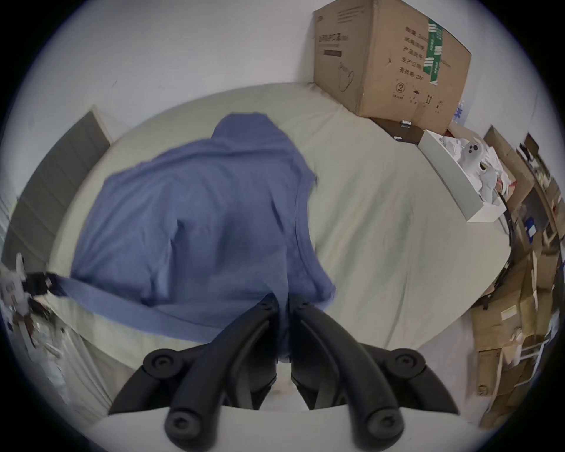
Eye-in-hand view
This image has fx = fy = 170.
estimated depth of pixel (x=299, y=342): 3.0 inches
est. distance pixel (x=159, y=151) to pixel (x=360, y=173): 21.9 inches
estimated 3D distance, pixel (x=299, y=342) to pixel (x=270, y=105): 25.4 inches
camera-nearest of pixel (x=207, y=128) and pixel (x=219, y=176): Pixel (x=219, y=176)
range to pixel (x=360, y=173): 11.3 inches
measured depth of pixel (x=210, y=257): 8.0 inches
